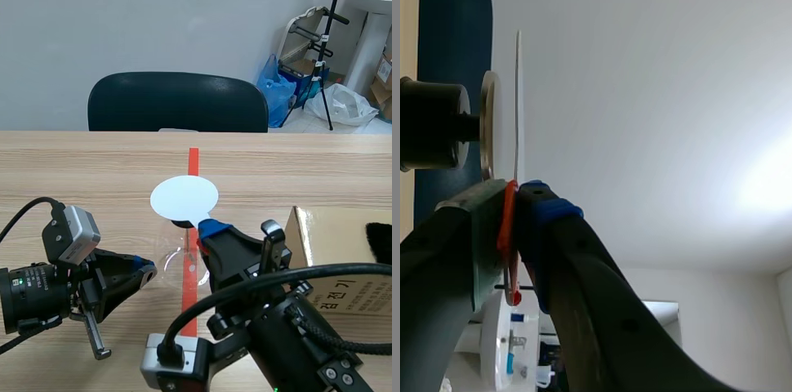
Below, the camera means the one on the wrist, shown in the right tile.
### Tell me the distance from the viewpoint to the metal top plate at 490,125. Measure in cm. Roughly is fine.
It's 15cm away.

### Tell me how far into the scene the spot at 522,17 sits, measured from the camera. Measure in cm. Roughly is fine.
The spot at 522,17 sits about 100cm away.

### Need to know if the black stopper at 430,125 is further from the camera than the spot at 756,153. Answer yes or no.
No

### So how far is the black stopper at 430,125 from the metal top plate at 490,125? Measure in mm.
About 24mm apart.

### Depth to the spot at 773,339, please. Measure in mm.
It's about 2541mm away.

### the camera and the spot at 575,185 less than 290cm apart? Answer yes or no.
Yes

